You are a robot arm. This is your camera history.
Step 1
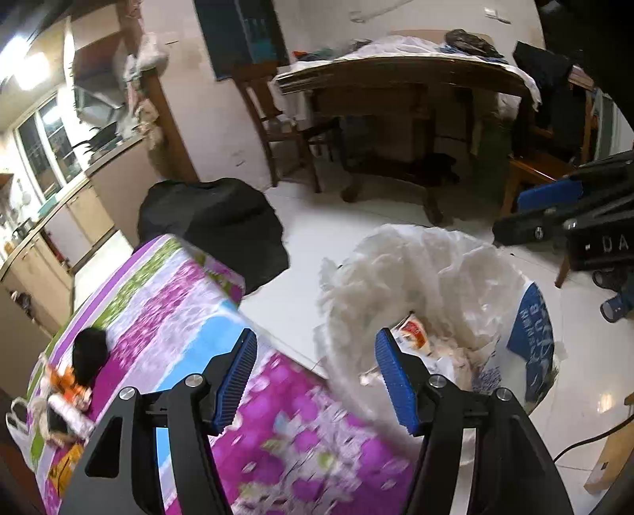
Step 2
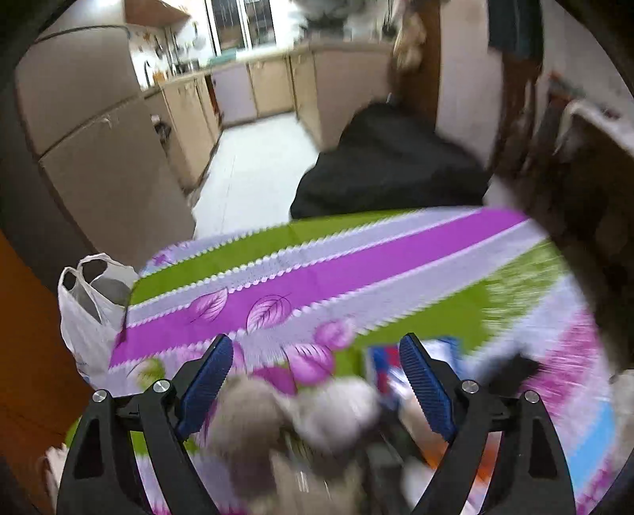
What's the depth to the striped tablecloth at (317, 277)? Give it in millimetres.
247 mm
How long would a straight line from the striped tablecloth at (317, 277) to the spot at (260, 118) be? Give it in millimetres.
2841 mm
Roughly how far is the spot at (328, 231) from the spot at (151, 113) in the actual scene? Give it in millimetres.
1351 mm
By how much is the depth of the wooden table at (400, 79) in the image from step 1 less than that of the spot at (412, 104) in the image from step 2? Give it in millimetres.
575 mm
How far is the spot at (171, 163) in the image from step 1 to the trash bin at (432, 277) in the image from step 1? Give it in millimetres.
1580 mm
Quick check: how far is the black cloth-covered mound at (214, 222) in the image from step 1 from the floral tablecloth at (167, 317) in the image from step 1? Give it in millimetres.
877 mm
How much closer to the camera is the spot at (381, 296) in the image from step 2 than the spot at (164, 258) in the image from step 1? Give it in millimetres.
121 mm
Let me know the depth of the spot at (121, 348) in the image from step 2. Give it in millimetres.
209 mm
